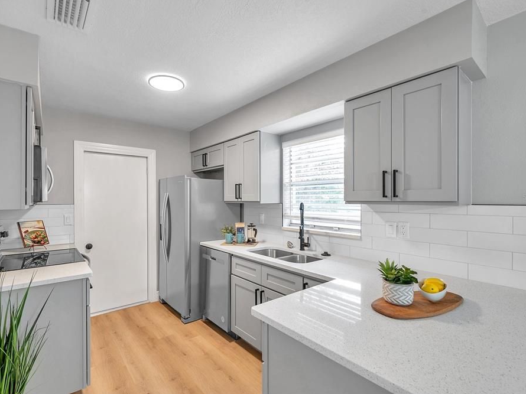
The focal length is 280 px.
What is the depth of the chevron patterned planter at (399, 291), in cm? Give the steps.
Opposite edges: (382, 293), (414, 293)
Actual span ~ 14.6 cm
Apparent span = 414 - 382 = 32 px
Depth = focal length * actual span / apparent span = 280 * 14.6 / 32 = 127.8 cm
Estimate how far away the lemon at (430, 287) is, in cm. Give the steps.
Opposite edges: (421, 287), (440, 288)
Actual span ~ 9.1 cm
Apparent span = sqrt((440 - 421)**2 + (288 - 287)**2) = 19 px
Depth = focal length * actual span / apparent span = 280 * 9.1 / 19 = 134.1 cm
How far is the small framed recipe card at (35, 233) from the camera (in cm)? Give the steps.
Opposite edges: (30, 220), (35, 246)
Actual span ~ 27.1 cm
Apparent span = sqrt((35 - 30)**2 + (246 - 220)**2) = 26 px
Depth = focal length * actual span / apparent span = 280 * 27.1 / 26 = 291.8 cm
